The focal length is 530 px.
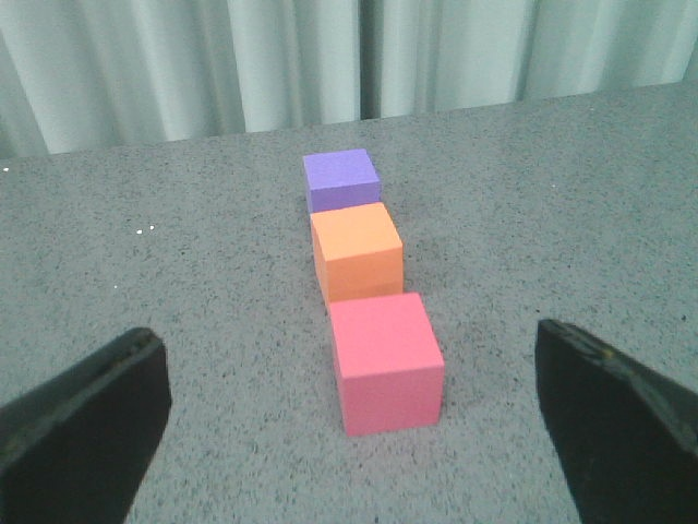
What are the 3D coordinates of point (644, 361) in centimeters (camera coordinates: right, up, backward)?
(20.3, -8.5, -37.2)

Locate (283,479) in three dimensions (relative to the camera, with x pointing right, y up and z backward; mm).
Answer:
(-39, -141, -313)

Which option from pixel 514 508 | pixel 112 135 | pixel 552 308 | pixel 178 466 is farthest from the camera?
pixel 112 135

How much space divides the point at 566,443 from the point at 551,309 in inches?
13.49

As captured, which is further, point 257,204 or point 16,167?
point 16,167

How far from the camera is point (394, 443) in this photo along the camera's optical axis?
329 millimetres

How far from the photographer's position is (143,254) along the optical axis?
1.570 feet

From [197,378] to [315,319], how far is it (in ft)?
0.311

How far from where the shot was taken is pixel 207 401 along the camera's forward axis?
35.6cm

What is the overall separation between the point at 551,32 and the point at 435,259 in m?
0.404

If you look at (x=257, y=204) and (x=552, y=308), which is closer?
(x=552, y=308)

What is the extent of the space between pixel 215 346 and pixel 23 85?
0.399 metres

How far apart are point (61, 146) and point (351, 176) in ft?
1.238

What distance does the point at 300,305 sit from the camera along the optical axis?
42.4cm

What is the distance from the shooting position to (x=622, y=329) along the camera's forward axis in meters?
0.395

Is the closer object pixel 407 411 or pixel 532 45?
pixel 407 411

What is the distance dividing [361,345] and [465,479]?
0.097m

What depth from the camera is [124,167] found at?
1.958 feet

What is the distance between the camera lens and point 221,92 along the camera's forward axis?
2.159 ft

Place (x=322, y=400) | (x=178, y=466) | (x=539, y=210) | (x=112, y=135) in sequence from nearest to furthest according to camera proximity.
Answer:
(x=178, y=466) < (x=322, y=400) < (x=539, y=210) < (x=112, y=135)

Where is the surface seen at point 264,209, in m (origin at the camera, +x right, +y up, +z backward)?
(-0.085, 0.028, -0.528)

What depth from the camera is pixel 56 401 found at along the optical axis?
7.1 centimetres

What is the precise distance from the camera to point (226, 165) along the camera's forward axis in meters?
0.595
